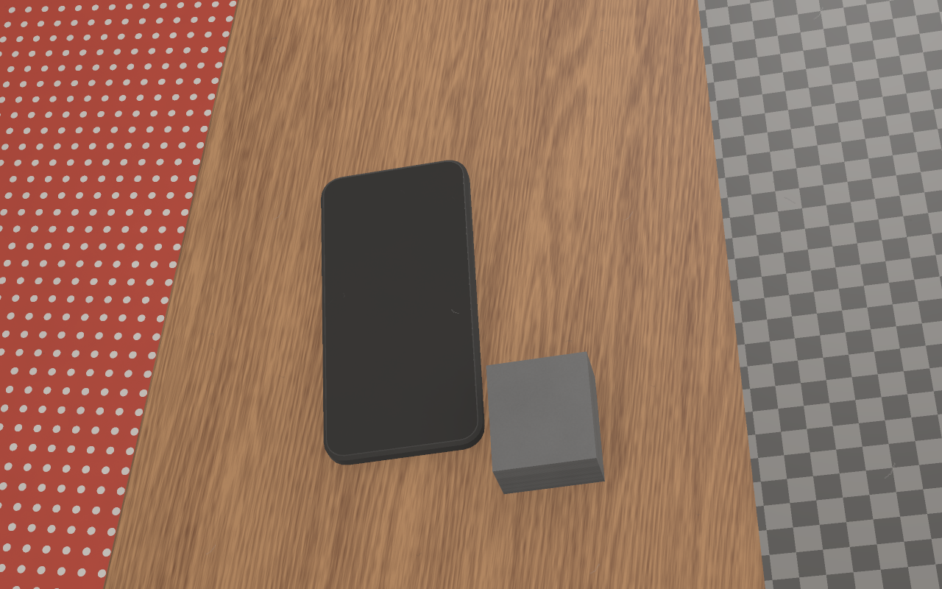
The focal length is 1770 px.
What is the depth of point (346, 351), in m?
0.791
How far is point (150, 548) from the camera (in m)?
0.774
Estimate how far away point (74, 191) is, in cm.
166.5
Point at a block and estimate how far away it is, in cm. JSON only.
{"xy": [544, 423], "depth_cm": 73.6}
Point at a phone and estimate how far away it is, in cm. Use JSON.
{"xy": [399, 314], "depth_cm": 79.5}
